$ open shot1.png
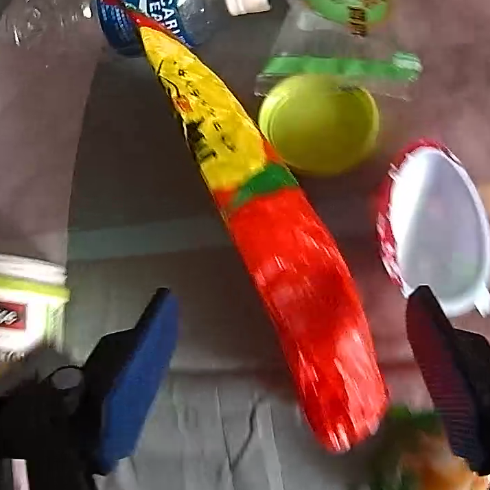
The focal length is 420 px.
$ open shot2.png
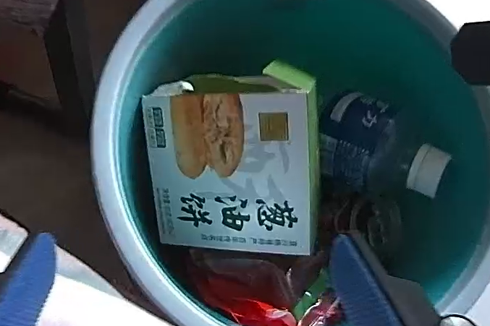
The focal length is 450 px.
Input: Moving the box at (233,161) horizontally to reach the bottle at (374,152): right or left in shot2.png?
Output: Right.
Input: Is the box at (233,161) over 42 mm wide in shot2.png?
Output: Yes.
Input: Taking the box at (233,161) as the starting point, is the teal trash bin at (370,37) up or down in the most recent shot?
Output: Up.
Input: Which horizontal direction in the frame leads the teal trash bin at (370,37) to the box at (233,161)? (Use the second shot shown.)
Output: Left.
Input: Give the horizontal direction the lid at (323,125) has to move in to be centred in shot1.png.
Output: Left.
